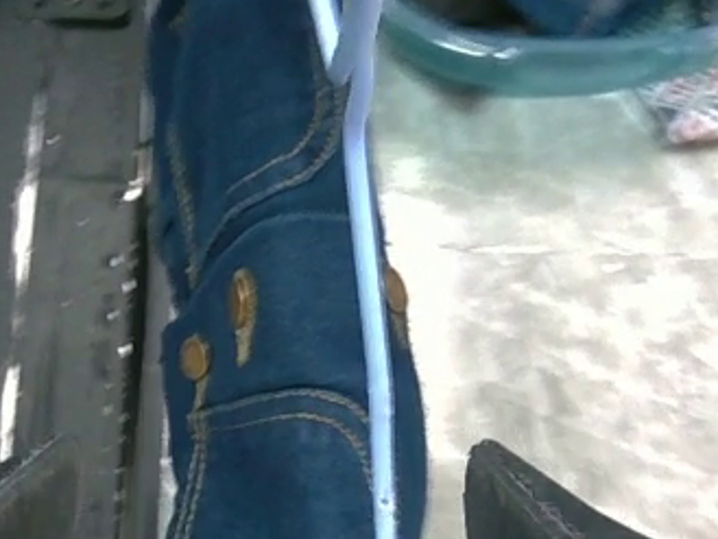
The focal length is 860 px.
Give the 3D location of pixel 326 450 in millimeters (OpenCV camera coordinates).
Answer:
(-10, 52, 243)

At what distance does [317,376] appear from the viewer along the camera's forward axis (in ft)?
0.817

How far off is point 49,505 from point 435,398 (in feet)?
1.194

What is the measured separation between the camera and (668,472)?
473 millimetres

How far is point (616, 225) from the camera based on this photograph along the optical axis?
1.728 ft

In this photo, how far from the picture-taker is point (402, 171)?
52.8 cm

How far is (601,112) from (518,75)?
4.15 inches

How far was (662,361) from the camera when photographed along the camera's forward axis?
1.630ft

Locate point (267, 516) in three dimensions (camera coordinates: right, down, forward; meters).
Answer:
(-0.028, 0.074, 0.251)

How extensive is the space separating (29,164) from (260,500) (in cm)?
32.9

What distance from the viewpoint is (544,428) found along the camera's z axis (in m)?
0.475

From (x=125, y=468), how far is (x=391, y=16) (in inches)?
10.96

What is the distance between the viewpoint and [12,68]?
528 millimetres

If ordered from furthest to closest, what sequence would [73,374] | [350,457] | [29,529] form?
1. [73,374]
2. [350,457]
3. [29,529]

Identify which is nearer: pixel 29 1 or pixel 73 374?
pixel 73 374

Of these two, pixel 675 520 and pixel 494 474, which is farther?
pixel 675 520

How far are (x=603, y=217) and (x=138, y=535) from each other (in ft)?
1.069

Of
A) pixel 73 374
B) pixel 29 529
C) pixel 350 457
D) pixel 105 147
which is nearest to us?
pixel 29 529

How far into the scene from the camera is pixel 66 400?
0.455 m

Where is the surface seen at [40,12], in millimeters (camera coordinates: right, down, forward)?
(-200, -161, 541)

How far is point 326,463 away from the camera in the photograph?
0.243m

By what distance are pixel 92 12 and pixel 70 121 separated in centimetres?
7.5

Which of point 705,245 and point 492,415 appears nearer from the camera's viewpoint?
point 492,415
